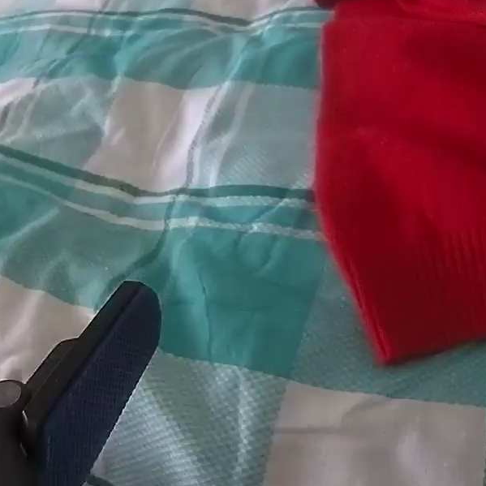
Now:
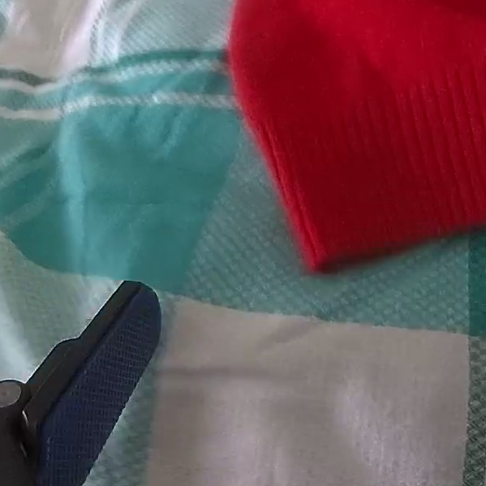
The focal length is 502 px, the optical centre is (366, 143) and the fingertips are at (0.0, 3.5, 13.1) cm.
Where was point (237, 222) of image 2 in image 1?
[326, 328]
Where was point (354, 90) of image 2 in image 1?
[412, 235]
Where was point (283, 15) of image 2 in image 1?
[356, 168]
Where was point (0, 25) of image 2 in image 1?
[97, 135]
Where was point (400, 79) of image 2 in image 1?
[446, 228]
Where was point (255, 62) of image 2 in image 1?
[336, 206]
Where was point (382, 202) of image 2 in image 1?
[431, 317]
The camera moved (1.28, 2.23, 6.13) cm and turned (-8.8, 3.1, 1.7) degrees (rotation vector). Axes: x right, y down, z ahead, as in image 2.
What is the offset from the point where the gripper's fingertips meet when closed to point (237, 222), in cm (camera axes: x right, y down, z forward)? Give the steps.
Match in image 1: (326, 328)
Lens distortion: small
Corrected for the turn = (326, 328) rotated by (8.8, -3.1, -1.7) degrees = (305, 247)
Parallax in x = 305 − 237 = 68 px
Pixels from centre = 305 − 366 = -61 px
Depth = (focal length × move right − pixels from centre × move ahead) ÷ parallax = (502 × 1.28 − (-61) × 6.13) ÷ 68 = (642.56 − (-373.93)) ÷ 68 = 1016.49 ÷ 68 = 14.9 cm
Right of the camera = (x − centre x) × depth ÷ focal length = (237 − 366) × 14.9 ÷ 502 = -3.8 cm
Down from the camera = (y − centre y) × depth ÷ focal length = (222 − 143) × 14.9 ÷ 502 = 2.3 cm
Offset = (right, down, depth) − fingertips = (-3.8, 2.3, 14.9) − (0.0, 3.5, 13.1) = (-3.8, -1.2, 1.8) cm
Between the fingers? no
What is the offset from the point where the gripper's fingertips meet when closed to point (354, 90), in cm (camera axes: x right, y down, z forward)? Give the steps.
Match in image 1: (412, 235)
Lens distortion: small
Corrected for the turn = (412, 235) rotated by (8.8, -3.1, -1.7) degrees = (386, 156)
Parallax in y = 156 − 90 = 66 px
Pixels from centre = 156 − 143 = 13 px
Depth = (focal length × move down − pixels from centre × move ahead) ÷ parallax = (502 × 2.23 − 13 × 6.13) ÷ 66 = (1119.46 − 79.69) ÷ 66 = 1039.77 ÷ 66 = 15.8 cm
Right of the camera = (x − centre x) × depth ÷ focal length = (354 − 366) × 15.8 ÷ 502 = -0.4 cm
Down from the camera = (y − centre y) × depth ÷ focal length = (90 − 143) × 15.8 ÷ 502 = -1.7 cm
Offset = (right, down, depth) − fingertips = (-0.4, -1.7, 15.8) − (0.0, 3.5, 13.1) = (-0.4, -5.2, 2.7) cm
Between the fingers? no
